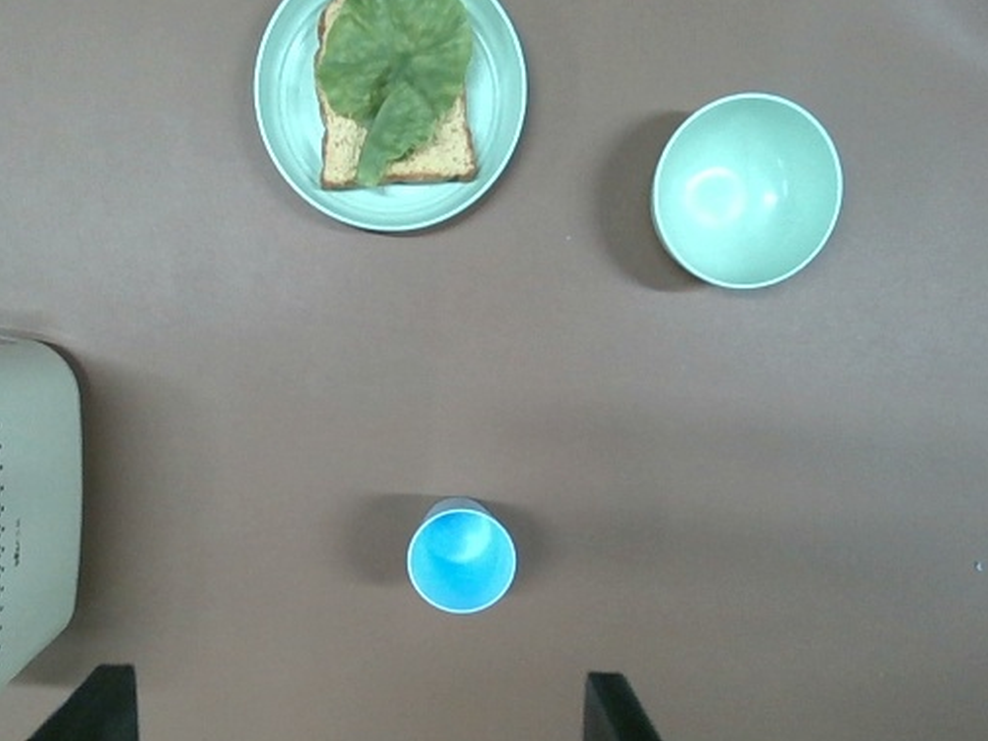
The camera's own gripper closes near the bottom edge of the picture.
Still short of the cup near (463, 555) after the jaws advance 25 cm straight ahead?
Yes.
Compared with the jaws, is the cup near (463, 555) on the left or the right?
For alignment with the cup near (463, 555), the direction of travel is right.
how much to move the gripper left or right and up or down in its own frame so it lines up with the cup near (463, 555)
To center the cup near (463, 555) on the tool axis, the gripper moves 5.2 cm to the right and 7.9 cm down.
